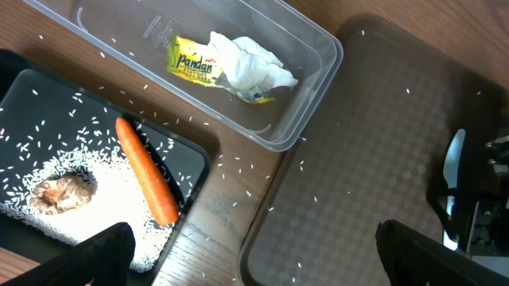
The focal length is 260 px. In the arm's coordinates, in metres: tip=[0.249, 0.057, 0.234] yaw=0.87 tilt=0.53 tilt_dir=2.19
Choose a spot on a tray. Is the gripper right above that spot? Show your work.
Tray: pixel (27, 106)
Spot straight below the gripper: (229, 178)
Error right in the image ≈ -0.245 m
Error up in the image ≈ 0.087 m
Image right, in the arm's axes = (cos(yaw), sin(yaw)) = (cos(0.87), sin(0.87)) = (0.645, 0.764)
Image up, in the arm's axes = (-sin(yaw), cos(yaw)) = (-0.764, 0.645)
Move = error right · image right + error up · image up = -0.245 · (0.645, 0.764) + 0.087 · (-0.764, 0.645) = (-0.224, -0.131) m
Goal = tip + move = (0.249, 0.057) + (-0.224, -0.131) = (0.025, -0.074) m
Length of the move = √((-0.224)² + (-0.131)²) = 0.259 m
Lined up (within 0.02 m)? 0.259 ≥ 0.02, so no
